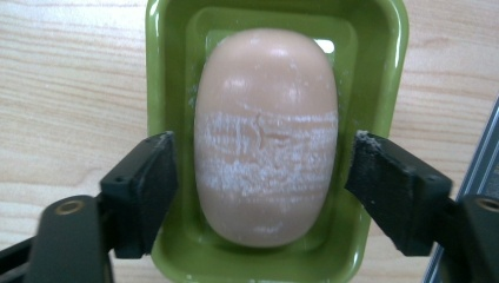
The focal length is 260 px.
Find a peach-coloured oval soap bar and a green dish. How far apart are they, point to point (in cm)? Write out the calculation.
Peach-coloured oval soap bar: pixel (265, 138), depth ≈ 8.0 cm
Green dish: pixel (167, 71), depth ≈ 9.6 cm
Difference across the image ≈ 4.4 cm
Depth difference = 9.6 - 8.0 = 1.6 cm
Distance = √(difference across the image² + depth difference²) = √(4.4² + 1.6²) = 4.7 cm
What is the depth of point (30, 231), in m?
0.144
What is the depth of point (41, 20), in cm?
11.7
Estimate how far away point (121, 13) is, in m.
0.116
